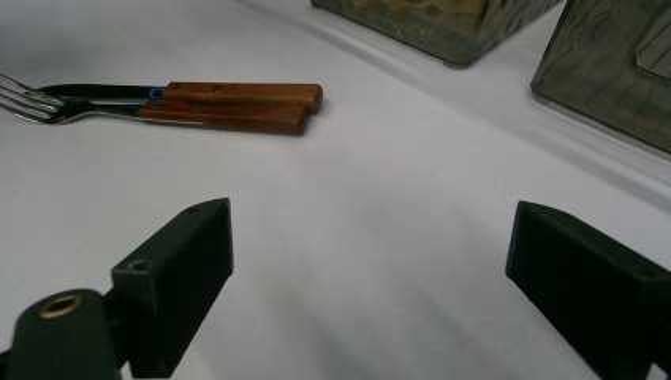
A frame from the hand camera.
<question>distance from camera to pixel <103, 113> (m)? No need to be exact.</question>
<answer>Approx. 0.21 m.</answer>
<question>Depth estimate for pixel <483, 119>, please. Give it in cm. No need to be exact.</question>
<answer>Approx. 18 cm.</answer>
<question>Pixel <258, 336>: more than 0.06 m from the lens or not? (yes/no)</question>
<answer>Yes.</answer>
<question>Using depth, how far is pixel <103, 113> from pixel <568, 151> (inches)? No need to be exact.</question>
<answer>Approx. 10 in.</answer>
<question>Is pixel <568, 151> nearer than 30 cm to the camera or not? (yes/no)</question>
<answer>Yes.</answer>
